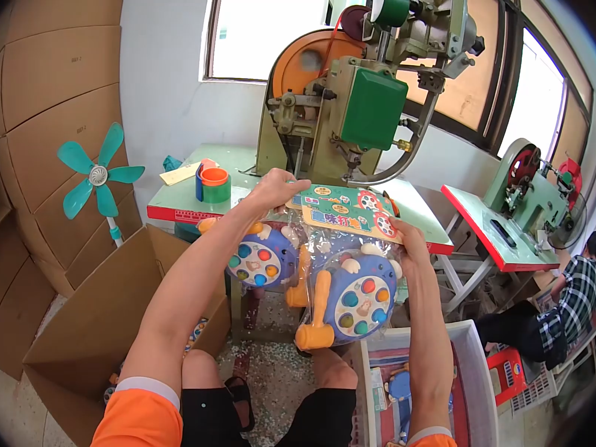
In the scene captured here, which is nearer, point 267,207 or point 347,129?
point 347,129

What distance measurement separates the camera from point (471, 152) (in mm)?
988

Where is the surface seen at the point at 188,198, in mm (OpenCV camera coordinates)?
(-314, -74, 608)

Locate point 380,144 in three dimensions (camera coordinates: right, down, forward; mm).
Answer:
(141, -134, 357)

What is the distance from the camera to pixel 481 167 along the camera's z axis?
99.9 cm

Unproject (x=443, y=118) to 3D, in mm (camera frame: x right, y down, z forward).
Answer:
(805, -569, 971)

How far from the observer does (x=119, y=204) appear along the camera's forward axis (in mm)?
1007

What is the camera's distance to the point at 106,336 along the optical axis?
20.68 inches

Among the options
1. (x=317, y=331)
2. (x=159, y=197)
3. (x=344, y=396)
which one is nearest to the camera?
(x=317, y=331)

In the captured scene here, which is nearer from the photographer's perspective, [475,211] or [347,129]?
[347,129]

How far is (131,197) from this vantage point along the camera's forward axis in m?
1.15

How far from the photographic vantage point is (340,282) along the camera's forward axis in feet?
1.16

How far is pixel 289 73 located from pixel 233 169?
390mm

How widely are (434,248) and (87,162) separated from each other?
1.27 metres

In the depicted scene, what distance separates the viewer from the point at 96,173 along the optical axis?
588mm

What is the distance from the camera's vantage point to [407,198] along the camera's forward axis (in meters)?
0.82

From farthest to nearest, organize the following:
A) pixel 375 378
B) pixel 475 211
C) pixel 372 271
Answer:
pixel 375 378 → pixel 475 211 → pixel 372 271

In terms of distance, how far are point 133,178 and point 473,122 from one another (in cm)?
176.5

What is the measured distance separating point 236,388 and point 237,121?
1190 mm

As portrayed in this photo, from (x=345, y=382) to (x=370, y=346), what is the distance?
0.41 meters

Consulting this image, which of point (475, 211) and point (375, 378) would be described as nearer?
point (475, 211)

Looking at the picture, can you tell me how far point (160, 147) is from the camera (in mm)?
1082

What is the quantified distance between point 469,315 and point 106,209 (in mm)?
2104
